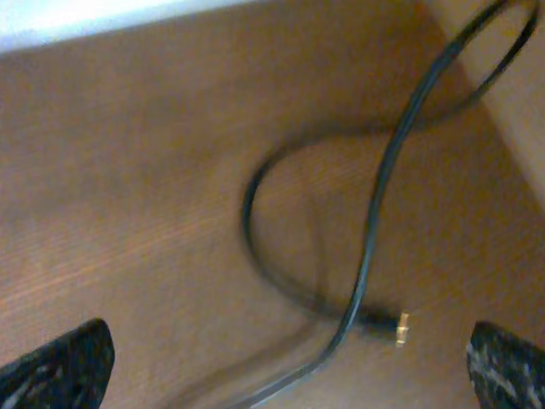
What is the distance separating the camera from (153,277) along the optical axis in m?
0.20

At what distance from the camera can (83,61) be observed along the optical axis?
0.755ft

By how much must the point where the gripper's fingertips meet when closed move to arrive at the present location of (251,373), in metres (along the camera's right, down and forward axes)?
(-0.016, 0.056, 0.103)

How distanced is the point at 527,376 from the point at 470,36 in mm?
282

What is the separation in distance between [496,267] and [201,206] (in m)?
0.20

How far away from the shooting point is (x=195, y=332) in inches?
7.86

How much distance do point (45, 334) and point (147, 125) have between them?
0.408 feet

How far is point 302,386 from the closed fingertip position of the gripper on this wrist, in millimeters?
124

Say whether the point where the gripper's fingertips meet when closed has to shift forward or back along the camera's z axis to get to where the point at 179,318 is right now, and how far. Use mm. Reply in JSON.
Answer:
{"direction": "forward", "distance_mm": 105}

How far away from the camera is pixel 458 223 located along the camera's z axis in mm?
241

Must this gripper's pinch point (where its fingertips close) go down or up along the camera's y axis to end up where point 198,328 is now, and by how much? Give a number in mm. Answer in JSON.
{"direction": "down", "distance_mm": 32}

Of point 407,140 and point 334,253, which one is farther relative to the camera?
point 407,140

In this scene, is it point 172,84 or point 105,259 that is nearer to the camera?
point 105,259

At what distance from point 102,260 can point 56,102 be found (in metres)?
0.10

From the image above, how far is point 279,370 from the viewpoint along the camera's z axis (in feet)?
0.66

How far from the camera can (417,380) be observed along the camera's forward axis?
0.689 ft

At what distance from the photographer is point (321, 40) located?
0.26m

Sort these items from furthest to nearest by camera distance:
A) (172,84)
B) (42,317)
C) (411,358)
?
(172,84) → (411,358) → (42,317)

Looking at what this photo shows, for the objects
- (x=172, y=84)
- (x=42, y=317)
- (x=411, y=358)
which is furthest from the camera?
(x=172, y=84)

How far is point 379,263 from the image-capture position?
226 millimetres

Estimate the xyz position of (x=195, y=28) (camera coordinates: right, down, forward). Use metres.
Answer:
(-0.051, -0.118, 0.249)

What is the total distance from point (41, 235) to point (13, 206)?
0.073 ft

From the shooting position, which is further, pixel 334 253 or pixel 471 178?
pixel 471 178

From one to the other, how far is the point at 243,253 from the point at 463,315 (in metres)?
0.14

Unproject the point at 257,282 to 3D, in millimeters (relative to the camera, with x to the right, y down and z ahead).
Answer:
(-8, 44, 211)

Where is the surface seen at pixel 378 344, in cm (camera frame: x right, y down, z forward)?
(6.2, 8.2, 21.2)

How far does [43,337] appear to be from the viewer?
188 mm
